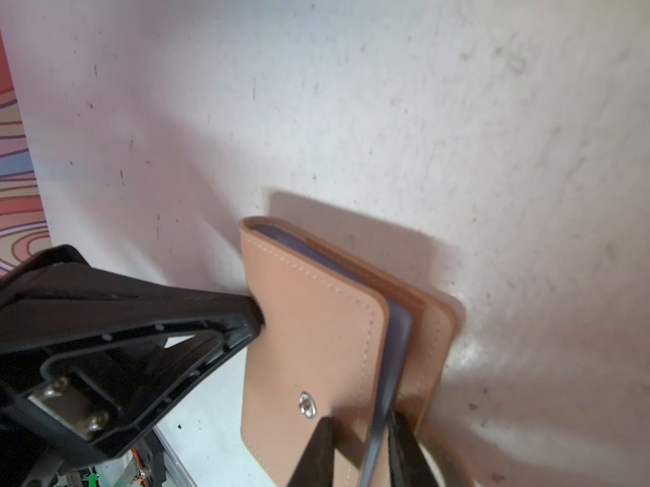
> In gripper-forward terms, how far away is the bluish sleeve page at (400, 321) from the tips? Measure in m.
0.006m
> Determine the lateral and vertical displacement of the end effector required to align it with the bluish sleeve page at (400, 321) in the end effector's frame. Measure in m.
0.010m to the right; 0.036m up
